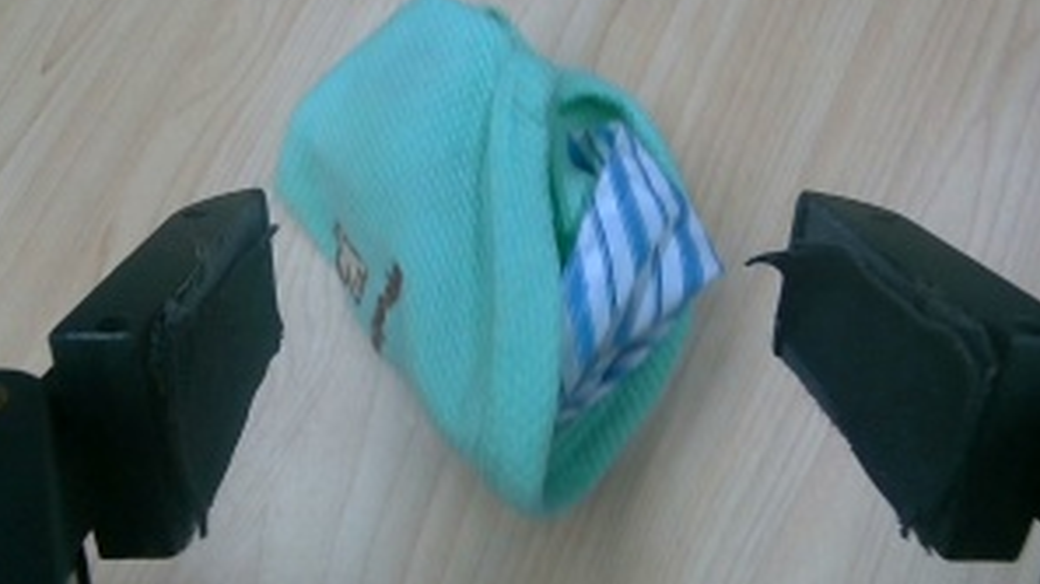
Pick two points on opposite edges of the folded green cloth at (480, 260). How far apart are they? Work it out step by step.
True size ≈ 9.5 cm
Endpoints: (382, 351), (643, 112)
Size in pixels = √((643 − 382)² + (351 − 112)²) = 354 px
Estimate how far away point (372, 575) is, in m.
0.20
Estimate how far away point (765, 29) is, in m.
0.23
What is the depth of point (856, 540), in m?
0.18
